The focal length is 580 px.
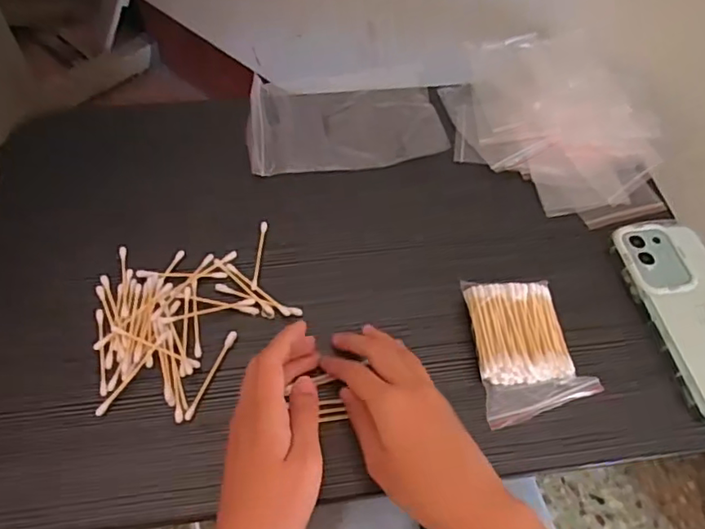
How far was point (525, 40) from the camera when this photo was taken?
0.578 metres

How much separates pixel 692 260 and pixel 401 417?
11.42 inches

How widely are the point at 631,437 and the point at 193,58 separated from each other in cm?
111.9

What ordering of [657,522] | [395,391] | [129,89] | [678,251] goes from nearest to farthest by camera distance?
[395,391] → [678,251] → [657,522] → [129,89]

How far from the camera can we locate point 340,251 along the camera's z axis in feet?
1.587

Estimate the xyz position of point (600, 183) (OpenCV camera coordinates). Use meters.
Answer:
(0.222, -0.072, 0.515)

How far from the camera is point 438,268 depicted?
471mm

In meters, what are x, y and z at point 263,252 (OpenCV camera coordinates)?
(-0.073, -0.010, 0.474)

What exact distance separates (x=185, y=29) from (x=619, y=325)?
1052 millimetres

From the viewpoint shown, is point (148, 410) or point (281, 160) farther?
point (281, 160)

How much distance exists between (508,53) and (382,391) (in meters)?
0.396

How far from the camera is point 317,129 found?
0.551 m

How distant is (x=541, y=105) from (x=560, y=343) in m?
0.247

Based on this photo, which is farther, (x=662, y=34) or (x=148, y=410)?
(x=662, y=34)

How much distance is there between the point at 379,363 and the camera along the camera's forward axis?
37.5 cm

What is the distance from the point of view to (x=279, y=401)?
34.3 centimetres

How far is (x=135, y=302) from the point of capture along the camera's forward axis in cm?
43.5

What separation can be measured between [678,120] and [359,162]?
1.156 feet

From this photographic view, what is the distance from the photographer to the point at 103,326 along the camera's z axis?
0.427 m

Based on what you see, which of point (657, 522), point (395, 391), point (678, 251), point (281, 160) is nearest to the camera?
point (395, 391)

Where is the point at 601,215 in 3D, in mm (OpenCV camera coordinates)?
(216, -42, 501)

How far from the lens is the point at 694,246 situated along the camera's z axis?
18.56 inches

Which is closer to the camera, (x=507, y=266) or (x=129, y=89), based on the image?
(x=507, y=266)
